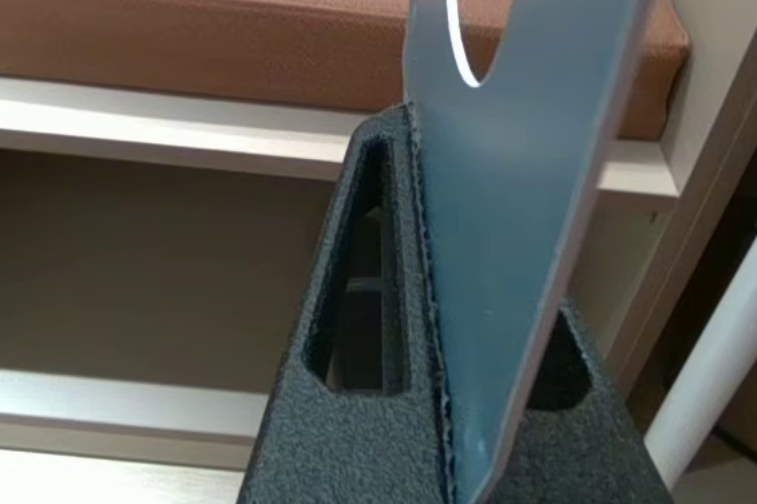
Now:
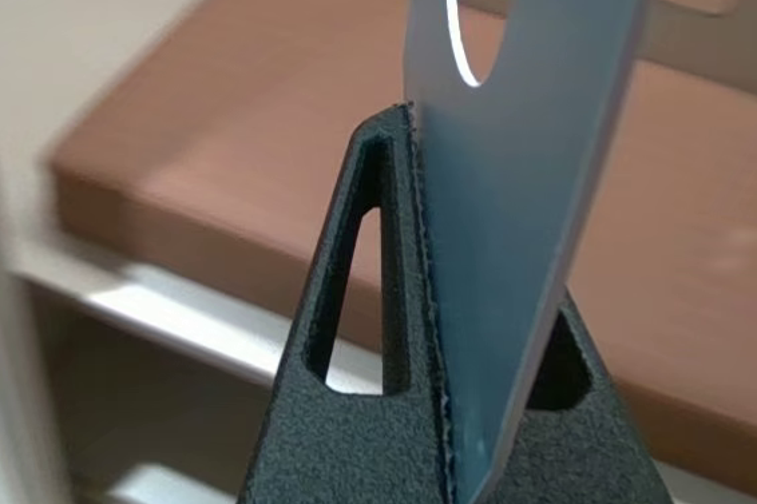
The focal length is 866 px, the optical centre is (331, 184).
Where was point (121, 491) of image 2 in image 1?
out of view
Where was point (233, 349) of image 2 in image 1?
[9, 122]
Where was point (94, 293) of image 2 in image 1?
out of view
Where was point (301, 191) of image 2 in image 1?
out of view
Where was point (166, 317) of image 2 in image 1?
out of view
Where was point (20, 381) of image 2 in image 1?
out of view
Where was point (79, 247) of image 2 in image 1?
out of view
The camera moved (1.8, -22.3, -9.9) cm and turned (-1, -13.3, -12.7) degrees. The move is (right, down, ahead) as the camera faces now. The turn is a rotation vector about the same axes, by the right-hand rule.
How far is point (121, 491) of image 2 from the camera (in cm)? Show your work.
Match in image 1: out of view, so can't triangulate
Estimated depth ≈ 99.0 cm
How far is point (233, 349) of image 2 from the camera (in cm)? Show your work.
Match in image 1: (9, 122)
Lens distortion: small
Corrected for the turn = (9, 122) rotated by (1, 13.3, 12.7) degrees = (243, 66)
Parallax in y = 66 − 349 = -283 px
Pixels from centre = 66 − 184 = -118 px
Depth = (focal length × move down − pixels from centre × move ahead) / parallax = (866 × (-22.3) − (-118) × (-9.9)) / (-283) = (-19311.8 − 1168.2) / (-283) = -20480 / (-283) = 72.4 cm
